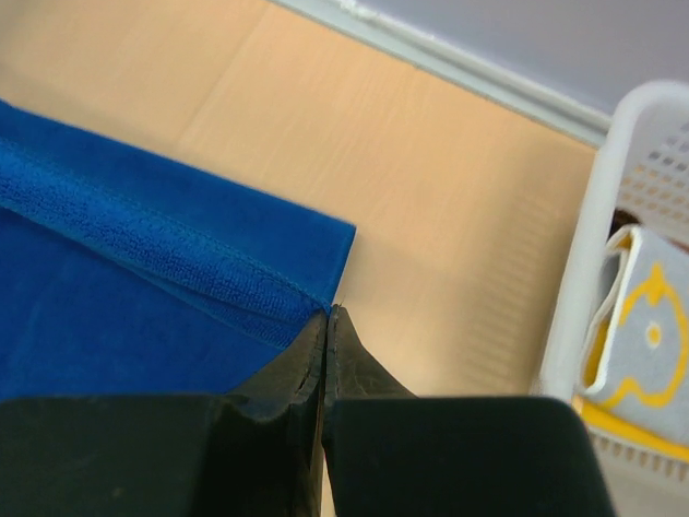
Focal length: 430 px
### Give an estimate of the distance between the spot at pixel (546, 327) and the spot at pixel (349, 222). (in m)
0.170 m

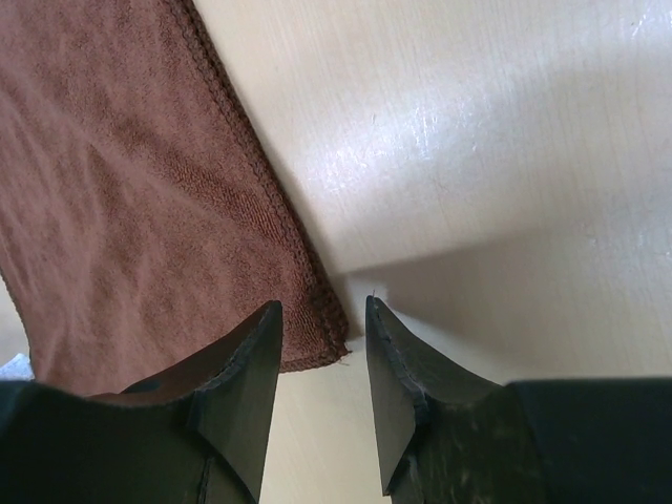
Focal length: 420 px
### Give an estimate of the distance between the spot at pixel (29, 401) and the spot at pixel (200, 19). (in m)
0.165 m

